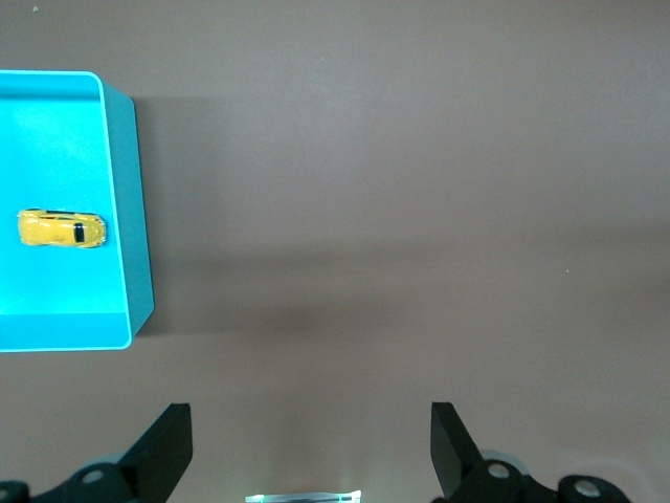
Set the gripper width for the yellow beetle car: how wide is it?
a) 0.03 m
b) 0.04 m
b)
